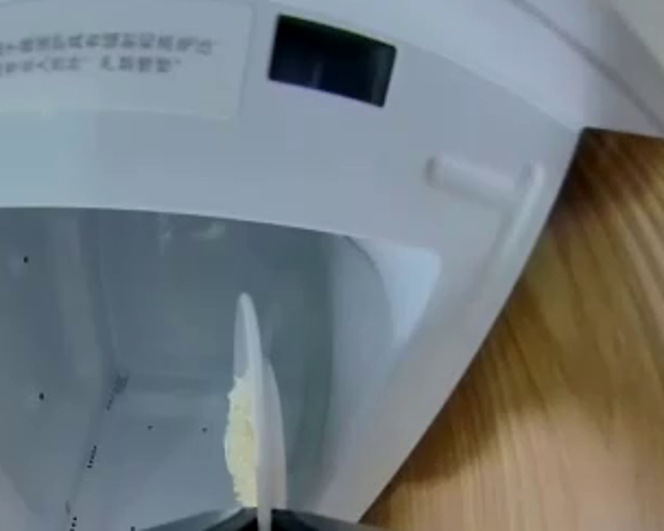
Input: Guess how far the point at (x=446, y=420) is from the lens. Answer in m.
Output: 0.13m
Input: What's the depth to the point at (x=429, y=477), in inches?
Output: 5in
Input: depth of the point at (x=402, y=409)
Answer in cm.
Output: 11cm
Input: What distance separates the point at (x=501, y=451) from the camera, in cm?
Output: 11cm
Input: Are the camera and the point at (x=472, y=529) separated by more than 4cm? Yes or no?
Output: yes
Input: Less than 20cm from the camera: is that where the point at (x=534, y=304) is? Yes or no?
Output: yes
